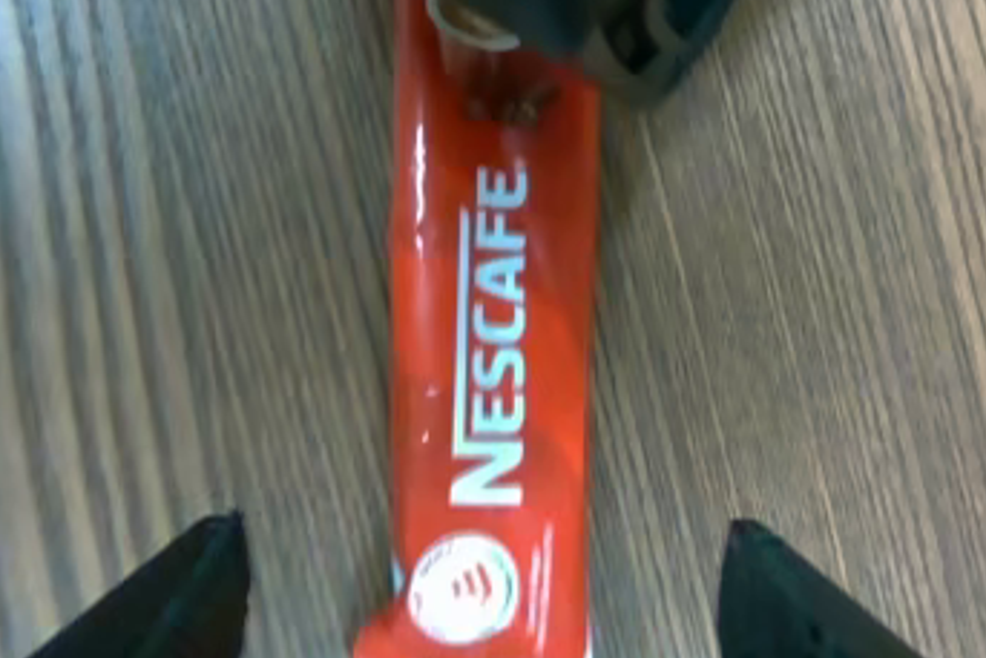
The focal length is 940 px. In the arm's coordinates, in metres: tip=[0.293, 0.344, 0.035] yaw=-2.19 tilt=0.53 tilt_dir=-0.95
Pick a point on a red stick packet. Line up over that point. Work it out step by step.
Red stick packet: at (475, 645)
Where the gripper would land: (435, 489)
Gap right in the picture ≈ 0.006 m
Gap up in the picture ≈ -0.021 m
Picture right, in the arm's axes = (cos(yaw), sin(yaw)) = (cos(-2.19), sin(-2.19)) = (-0.580, -0.814)
Picture up, in the arm's axes = (-sin(yaw), cos(yaw)) = (0.814, -0.580)
Move = gap right · picture right + gap up · picture up = 0.006 · (-0.580, -0.814) + (-0.021) · (0.814, -0.580) = (-0.021, 0.007) m
Target = tip + move = (0.293, 0.344) + (-0.021, 0.007) = (0.272, 0.351) m
Length of the move = √((-0.021)² + 0.007²) = 0.022 m
Already lined up (within 0.02 m)? 0.022 ≥ 0.02, so no
